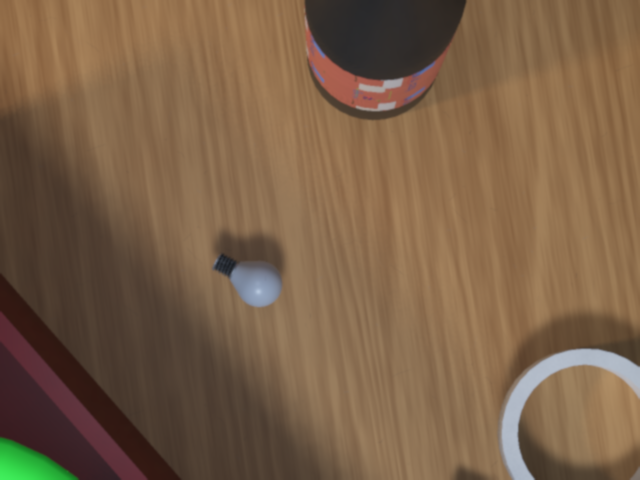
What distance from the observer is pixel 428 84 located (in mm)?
962

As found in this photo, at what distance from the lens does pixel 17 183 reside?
1016mm

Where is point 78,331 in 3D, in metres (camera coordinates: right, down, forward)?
(-0.136, 0.051, 1.011)

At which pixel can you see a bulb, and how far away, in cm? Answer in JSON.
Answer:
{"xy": [251, 279], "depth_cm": 98.8}

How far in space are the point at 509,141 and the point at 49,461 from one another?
0.32 metres

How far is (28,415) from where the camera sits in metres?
1.00

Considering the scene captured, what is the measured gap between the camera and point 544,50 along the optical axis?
102.1 cm

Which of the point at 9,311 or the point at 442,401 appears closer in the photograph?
the point at 9,311

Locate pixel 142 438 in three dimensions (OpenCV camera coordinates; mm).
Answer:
(-98, 110, 995)

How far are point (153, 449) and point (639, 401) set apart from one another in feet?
0.90

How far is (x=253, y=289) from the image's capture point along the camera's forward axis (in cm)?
98.8

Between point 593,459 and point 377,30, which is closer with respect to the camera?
point 377,30

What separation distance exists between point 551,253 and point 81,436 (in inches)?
11.13

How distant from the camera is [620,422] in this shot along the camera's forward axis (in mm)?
1008

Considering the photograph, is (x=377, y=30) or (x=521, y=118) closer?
(x=377, y=30)

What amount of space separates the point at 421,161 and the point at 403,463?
17.0 cm

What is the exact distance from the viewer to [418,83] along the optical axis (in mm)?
915

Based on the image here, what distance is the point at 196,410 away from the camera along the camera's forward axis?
1009 mm
